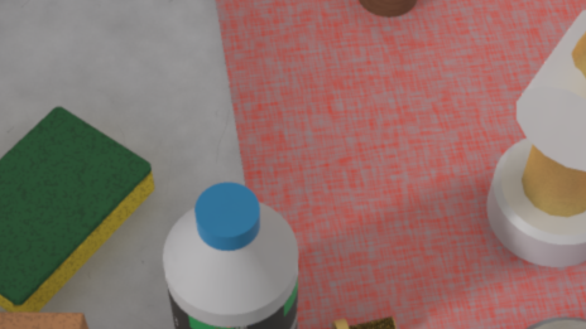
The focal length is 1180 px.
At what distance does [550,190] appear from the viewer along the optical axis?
2.146ft

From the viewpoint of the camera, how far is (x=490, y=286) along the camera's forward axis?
2.246 feet

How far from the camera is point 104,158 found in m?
0.703

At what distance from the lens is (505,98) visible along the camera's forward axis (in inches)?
29.95

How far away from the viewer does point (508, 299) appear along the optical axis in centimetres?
68.0
